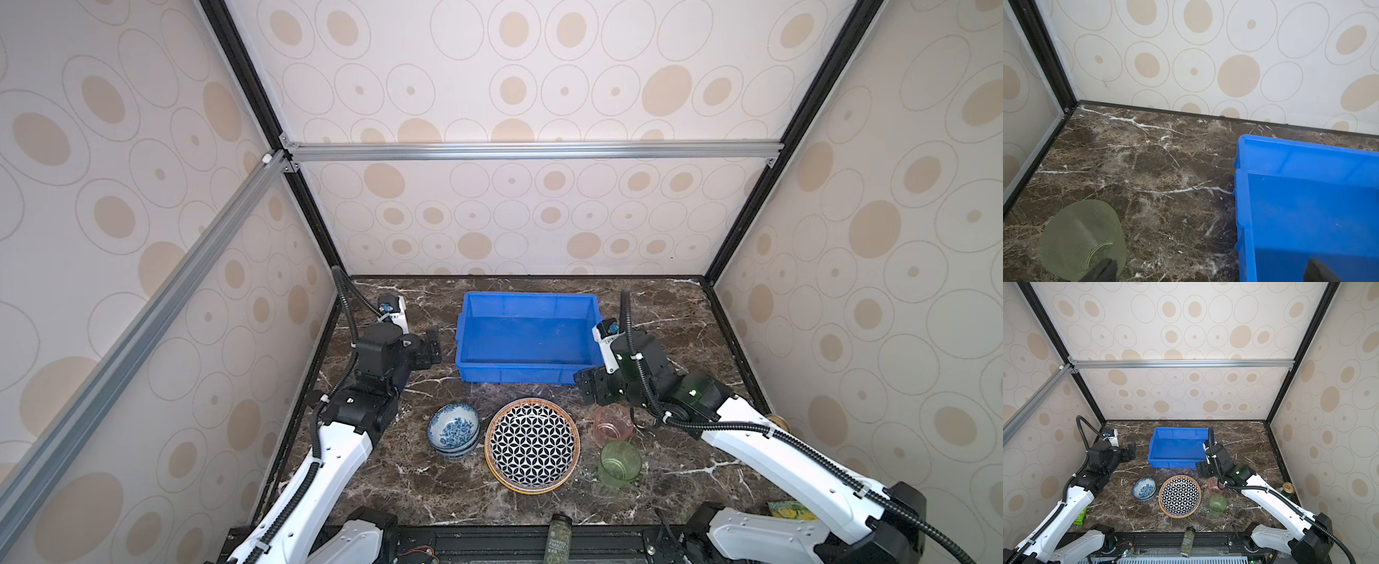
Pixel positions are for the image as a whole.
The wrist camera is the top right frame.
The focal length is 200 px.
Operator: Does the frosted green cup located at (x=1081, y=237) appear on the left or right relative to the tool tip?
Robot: left
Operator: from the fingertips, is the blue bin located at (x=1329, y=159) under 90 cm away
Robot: yes
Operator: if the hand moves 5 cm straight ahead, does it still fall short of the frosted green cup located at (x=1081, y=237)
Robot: yes
